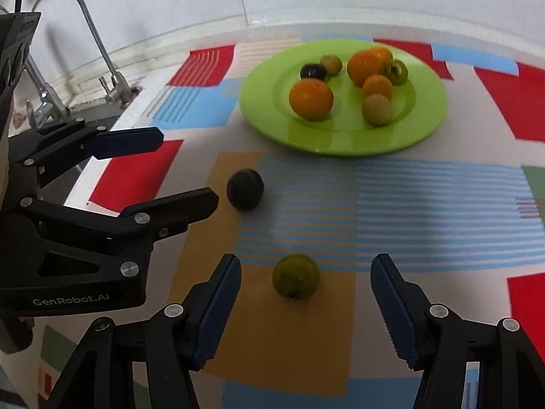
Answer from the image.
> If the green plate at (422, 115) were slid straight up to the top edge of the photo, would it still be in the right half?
yes
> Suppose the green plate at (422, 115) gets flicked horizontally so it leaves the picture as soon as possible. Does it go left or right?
right
